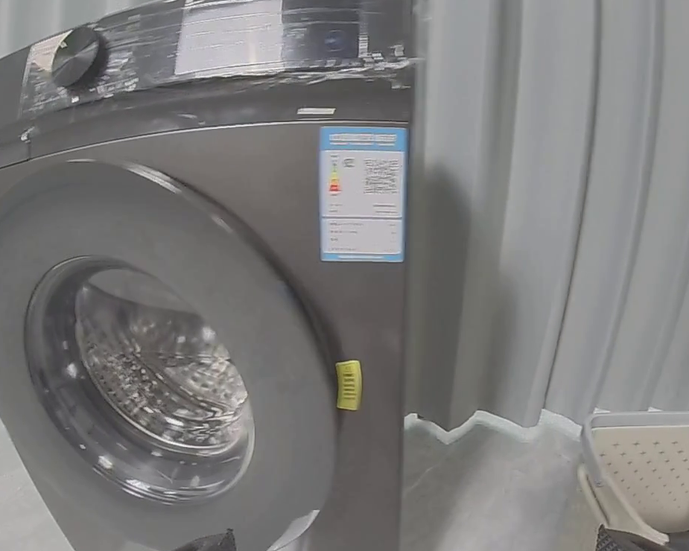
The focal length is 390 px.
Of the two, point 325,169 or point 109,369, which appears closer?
point 325,169

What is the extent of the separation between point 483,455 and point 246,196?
888mm

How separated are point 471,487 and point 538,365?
364 mm

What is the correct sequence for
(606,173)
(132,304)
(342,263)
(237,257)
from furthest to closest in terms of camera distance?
(606,173) > (132,304) > (342,263) > (237,257)

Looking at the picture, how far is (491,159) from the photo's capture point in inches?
32.21

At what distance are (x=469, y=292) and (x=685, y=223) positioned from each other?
623 mm

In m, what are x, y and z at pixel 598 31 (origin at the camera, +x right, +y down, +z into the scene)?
(0.526, -0.567, 0.683)

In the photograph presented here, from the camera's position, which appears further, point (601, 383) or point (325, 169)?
point (601, 383)

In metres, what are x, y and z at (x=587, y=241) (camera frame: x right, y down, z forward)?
(0.607, -0.104, 0.872)

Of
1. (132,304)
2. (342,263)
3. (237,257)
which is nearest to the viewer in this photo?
(237,257)

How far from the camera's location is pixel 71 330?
0.444 meters

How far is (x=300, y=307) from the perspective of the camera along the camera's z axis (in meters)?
0.328

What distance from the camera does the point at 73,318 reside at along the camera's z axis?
43.3 cm

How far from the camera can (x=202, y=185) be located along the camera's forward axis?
0.331m

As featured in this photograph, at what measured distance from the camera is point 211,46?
297mm

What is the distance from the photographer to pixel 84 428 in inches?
17.75

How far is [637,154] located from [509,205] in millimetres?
340

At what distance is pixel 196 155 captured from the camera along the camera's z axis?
0.325 m

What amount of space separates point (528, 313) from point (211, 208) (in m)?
0.848

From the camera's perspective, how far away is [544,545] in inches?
23.32

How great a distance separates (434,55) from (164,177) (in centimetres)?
74.6

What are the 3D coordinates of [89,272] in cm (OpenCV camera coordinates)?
(-27.1, -1.1, 38.2)

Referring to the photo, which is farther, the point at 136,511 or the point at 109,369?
the point at 109,369
